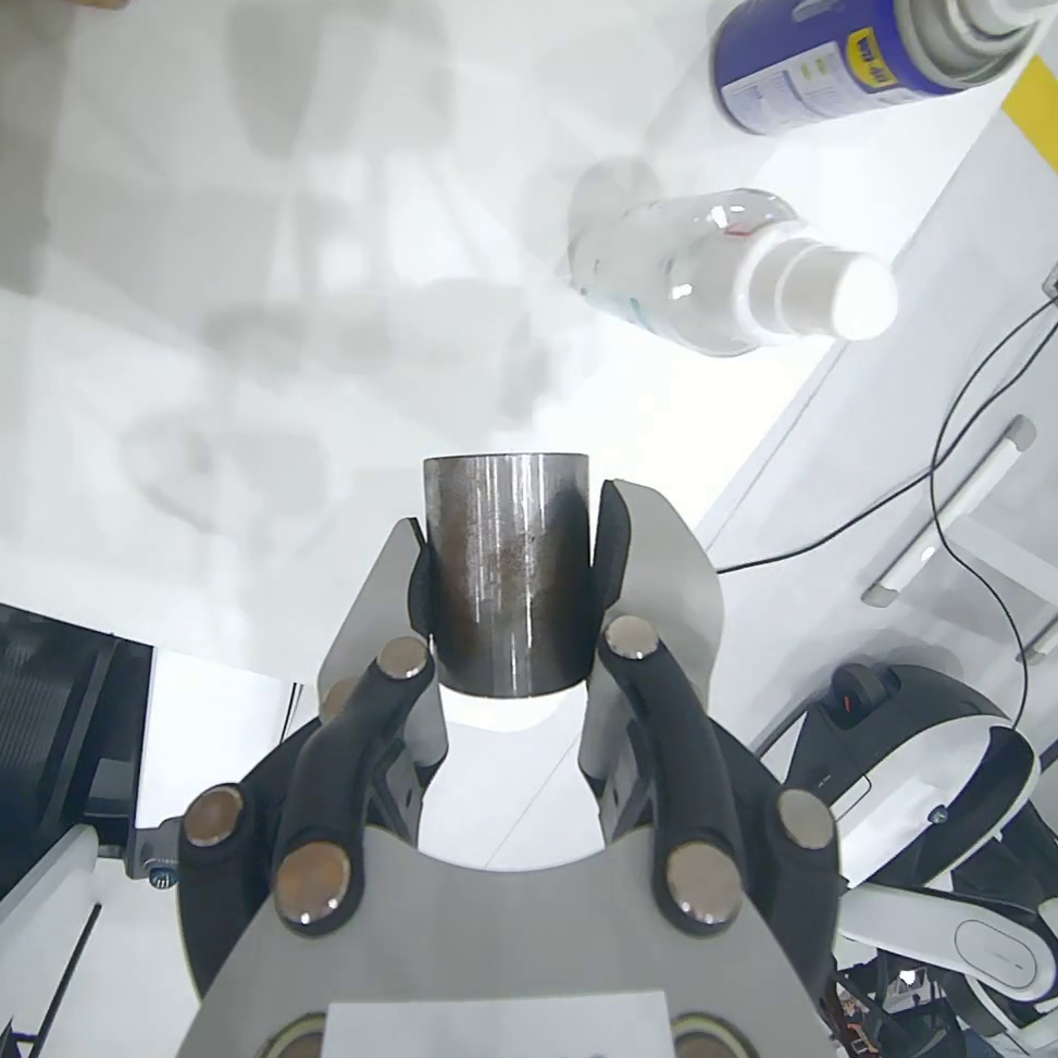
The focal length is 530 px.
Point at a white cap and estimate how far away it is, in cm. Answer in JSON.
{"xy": [807, 286], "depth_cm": 10.2}
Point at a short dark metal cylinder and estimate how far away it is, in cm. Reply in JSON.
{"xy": [508, 522], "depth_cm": 10.1}
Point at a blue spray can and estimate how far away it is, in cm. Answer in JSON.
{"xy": [894, 15], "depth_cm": 10.7}
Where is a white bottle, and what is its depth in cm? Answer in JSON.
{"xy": [720, 274], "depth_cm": 11.7}
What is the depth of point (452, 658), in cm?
10.4
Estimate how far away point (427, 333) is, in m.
0.212
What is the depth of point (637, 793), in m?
0.073
